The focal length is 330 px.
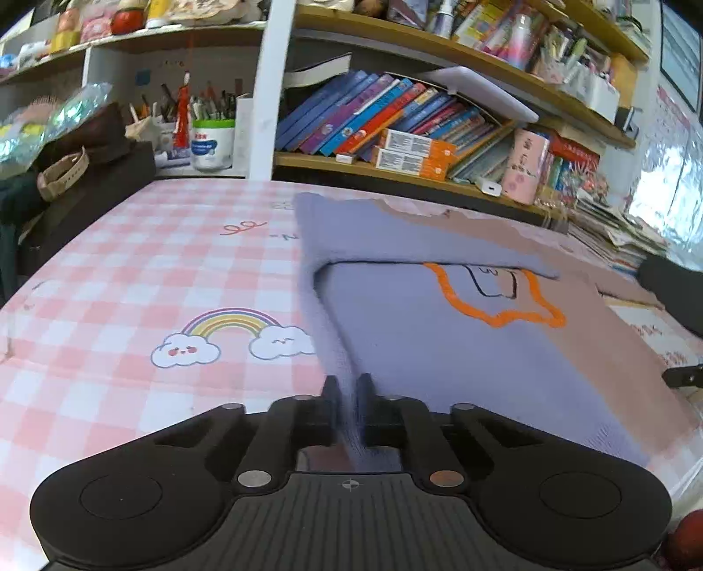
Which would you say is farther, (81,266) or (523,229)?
(523,229)

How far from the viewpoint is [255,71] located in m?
0.645

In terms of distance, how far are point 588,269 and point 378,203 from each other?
395 millimetres

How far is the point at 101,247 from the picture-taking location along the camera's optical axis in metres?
0.264

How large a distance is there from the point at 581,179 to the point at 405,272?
2.513 ft

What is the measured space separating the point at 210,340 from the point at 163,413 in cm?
6.2

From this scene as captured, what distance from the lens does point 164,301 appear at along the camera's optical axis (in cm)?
21.7

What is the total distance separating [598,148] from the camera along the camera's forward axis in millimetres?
672

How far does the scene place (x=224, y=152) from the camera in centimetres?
56.2

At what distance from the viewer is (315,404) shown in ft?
0.332

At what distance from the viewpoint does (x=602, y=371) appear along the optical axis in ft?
0.695

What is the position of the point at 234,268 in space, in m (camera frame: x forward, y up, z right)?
(0.272, 0.031, -0.103)

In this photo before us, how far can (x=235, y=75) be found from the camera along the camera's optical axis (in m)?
0.641

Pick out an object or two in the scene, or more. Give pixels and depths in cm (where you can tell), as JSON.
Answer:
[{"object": "pink checked tablecloth", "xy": [132, 286], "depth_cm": 22.4}, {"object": "sweater", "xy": [440, 352], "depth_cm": 20.5}, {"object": "dark bag", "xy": [66, 176]}]

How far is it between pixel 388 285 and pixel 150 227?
27.6 centimetres

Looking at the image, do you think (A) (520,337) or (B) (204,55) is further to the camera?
(B) (204,55)

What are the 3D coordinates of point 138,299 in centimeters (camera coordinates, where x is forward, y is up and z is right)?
(21.1, 0.3, -16.2)

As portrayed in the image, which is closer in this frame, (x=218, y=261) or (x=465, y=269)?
(x=218, y=261)
